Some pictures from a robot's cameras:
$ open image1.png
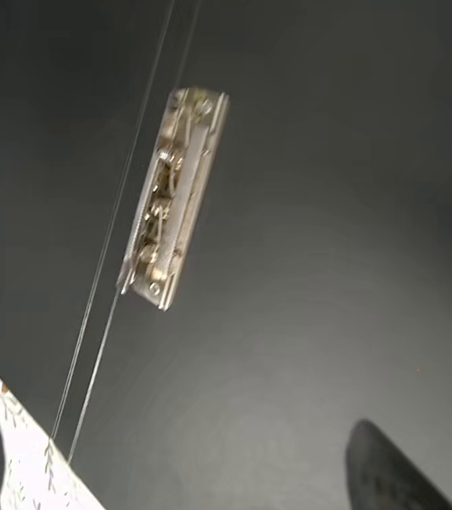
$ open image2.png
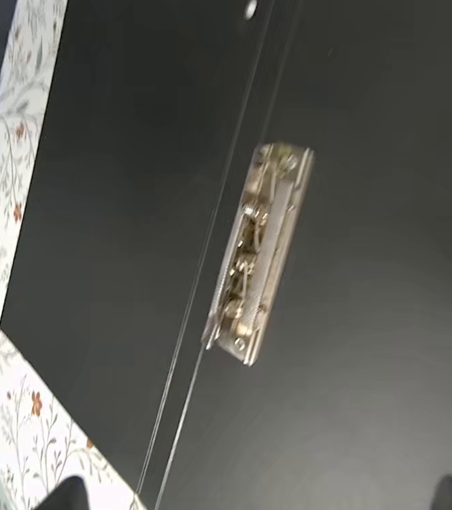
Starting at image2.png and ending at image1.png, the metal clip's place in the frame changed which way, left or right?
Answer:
left
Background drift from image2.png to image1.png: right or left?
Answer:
left
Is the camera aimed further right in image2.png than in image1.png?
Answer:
no
